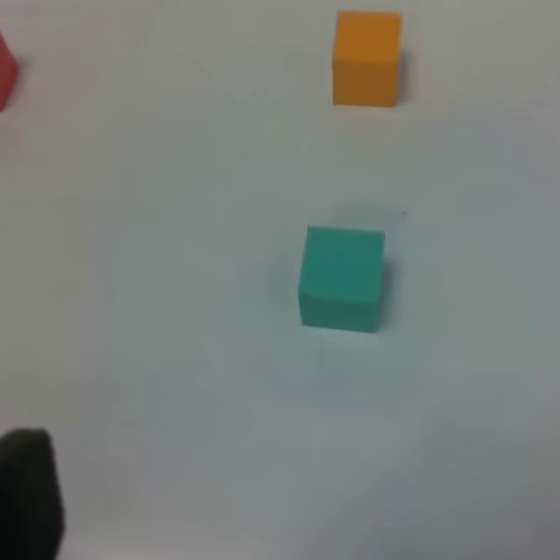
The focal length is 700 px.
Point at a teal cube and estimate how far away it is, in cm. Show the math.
Location: (344, 259)
Edge pixels: (337, 328), (345, 229)
Size in the image = √((345 − 337)² + (328 − 229)²) = 99 px
Real size ≈ 5.2 cm
Distance = focal length × real size ÷ size in the image = 700 × 5.2 ÷ 99 = 36.8 cm
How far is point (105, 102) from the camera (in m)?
0.46
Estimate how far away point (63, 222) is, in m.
0.41
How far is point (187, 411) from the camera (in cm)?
35.3
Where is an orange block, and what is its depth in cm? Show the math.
Location: (368, 35)
Edge pixels: (334, 56), (399, 60)
Size in the image = √((399 − 334)² + (60 − 56)²) = 65 px
Real size ≈ 3.8 cm
Distance = focal length × real size ÷ size in the image = 700 × 3.8 ÷ 65 = 40.9 cm
